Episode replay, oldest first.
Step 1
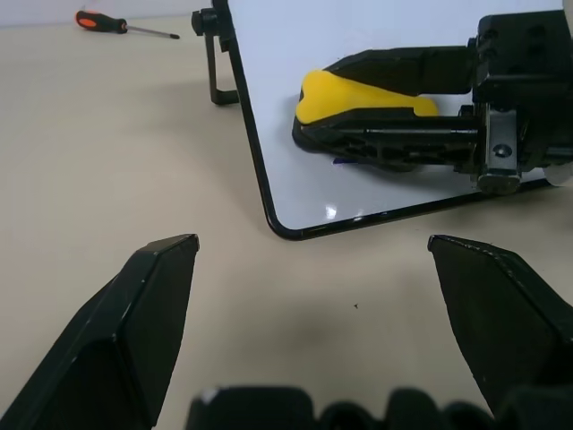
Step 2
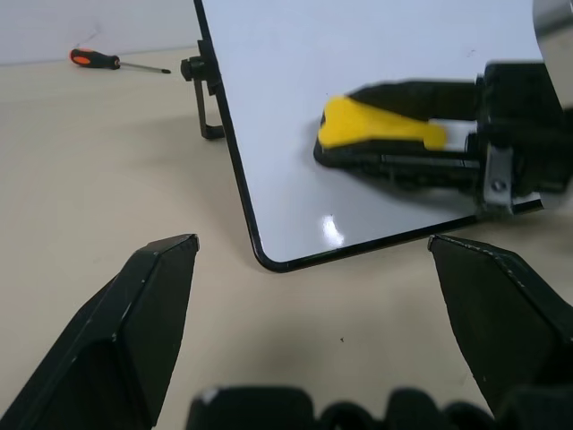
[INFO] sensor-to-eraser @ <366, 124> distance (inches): 7.2
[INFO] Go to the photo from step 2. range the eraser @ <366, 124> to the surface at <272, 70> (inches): 2.6
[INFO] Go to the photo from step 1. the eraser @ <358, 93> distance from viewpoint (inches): 6.5
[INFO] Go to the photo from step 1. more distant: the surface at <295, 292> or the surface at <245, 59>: surface at <245, 59>
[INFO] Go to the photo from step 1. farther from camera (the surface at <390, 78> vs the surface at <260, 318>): surface at <390, 78>
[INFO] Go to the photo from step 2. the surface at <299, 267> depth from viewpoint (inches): 7.1
